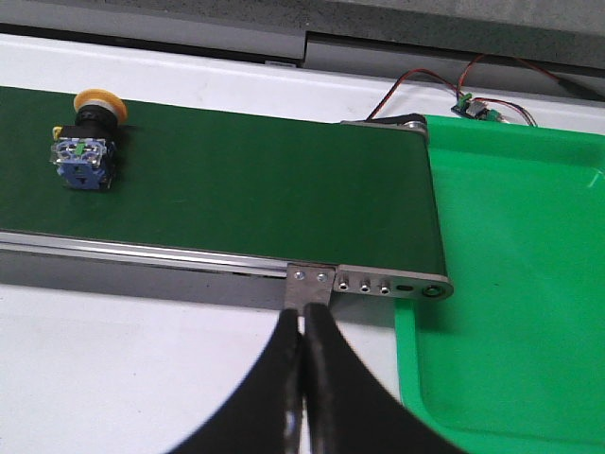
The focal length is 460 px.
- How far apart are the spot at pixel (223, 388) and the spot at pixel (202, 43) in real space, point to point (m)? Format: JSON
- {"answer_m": 0.412}
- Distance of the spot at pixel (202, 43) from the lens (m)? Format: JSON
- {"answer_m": 0.565}
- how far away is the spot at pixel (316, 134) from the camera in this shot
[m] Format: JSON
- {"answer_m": 0.392}
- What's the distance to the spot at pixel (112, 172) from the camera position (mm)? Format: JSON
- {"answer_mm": 340}
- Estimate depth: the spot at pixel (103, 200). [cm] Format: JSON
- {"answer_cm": 33.0}
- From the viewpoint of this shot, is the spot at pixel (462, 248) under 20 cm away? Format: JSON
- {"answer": false}
